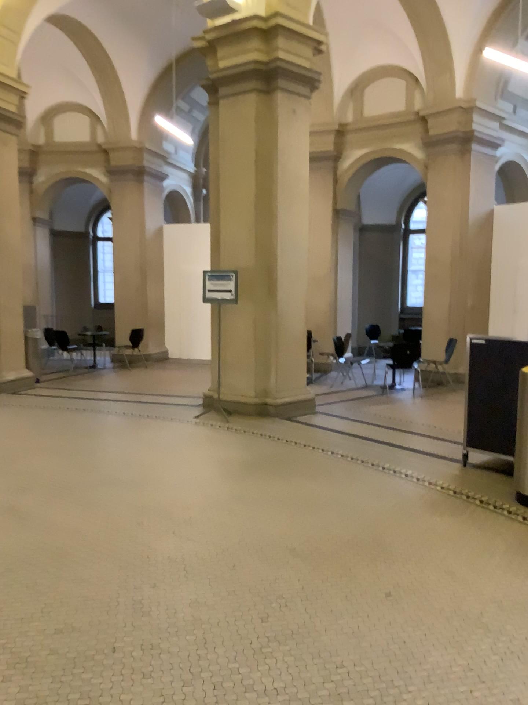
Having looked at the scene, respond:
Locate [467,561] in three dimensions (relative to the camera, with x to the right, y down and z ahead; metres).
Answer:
(1.15, 1.20, 3.37)

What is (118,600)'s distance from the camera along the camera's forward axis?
9.61 ft

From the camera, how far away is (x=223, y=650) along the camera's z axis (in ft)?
8.36

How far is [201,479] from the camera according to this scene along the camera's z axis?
4.80 m

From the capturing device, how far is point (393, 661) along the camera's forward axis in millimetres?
2492

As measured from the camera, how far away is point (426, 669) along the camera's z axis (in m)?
2.44

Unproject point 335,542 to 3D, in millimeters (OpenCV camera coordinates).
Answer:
(430, 1173, 3613)

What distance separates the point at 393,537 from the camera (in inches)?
146

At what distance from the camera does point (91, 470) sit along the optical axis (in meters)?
4.93

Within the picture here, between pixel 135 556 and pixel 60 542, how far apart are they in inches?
20.3

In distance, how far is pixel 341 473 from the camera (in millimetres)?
4961

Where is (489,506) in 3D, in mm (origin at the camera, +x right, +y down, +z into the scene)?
(1602, 1114, 4219)

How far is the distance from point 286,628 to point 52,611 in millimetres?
1122

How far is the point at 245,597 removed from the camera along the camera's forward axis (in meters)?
2.97
